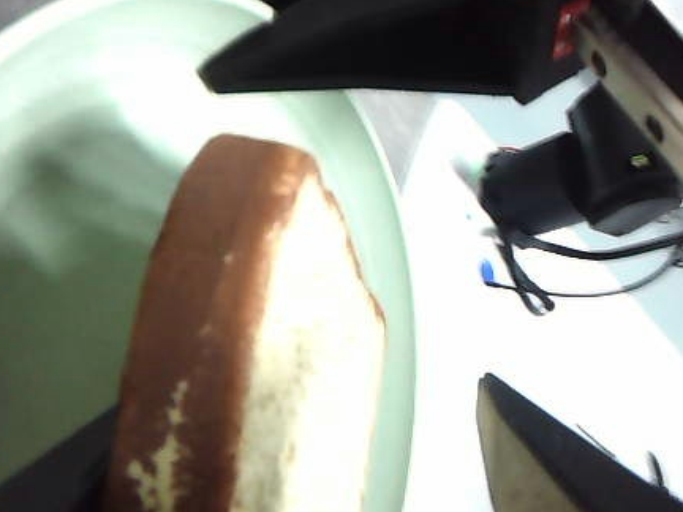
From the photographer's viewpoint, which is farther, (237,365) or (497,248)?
(497,248)

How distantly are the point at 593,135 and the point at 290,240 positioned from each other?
37.6cm

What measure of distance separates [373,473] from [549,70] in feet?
0.393

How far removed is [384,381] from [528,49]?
10.4 cm

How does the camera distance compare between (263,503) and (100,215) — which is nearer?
(263,503)

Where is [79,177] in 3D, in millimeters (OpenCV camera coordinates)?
(-57, -17, 154)

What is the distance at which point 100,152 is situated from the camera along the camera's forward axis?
0.156 meters

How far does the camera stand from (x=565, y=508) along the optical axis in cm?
8.8

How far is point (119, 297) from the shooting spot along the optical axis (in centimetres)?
17.4

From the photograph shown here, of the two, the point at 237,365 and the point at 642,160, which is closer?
the point at 237,365

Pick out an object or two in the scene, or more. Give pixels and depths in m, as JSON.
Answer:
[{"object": "bread", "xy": [249, 380], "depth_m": 0.085}, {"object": "slice", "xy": [298, 413], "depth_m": 0.098}]

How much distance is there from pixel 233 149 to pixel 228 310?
0.026 meters

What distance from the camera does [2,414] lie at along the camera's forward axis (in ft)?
0.475

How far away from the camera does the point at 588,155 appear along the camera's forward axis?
43.3 cm

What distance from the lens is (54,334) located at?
0.157 metres

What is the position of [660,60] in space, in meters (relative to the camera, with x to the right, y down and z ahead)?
(0.069, -0.042, 0.156)

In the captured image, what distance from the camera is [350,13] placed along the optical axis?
0.163 m

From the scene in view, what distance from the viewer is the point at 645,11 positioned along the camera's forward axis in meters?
0.158
